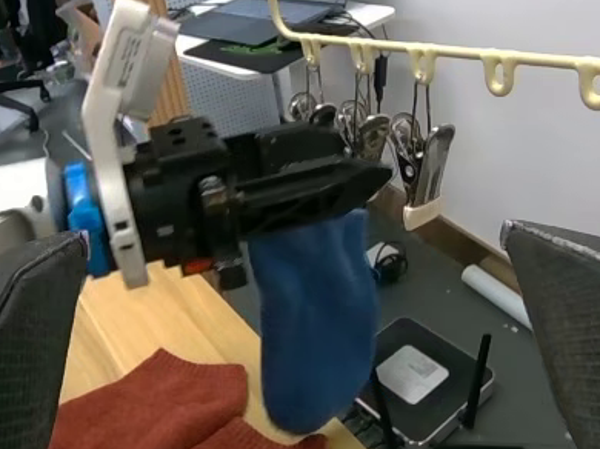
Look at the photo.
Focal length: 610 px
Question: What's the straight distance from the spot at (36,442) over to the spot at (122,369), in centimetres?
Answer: around 40 centimetres

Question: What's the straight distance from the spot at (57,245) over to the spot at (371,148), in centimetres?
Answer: around 19 centimetres

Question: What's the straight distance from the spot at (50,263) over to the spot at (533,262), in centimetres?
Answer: around 8 centimetres

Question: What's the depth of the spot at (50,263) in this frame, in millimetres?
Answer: around 87 millimetres

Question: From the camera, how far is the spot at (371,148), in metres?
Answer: around 0.27 metres

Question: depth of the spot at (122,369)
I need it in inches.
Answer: around 18 inches

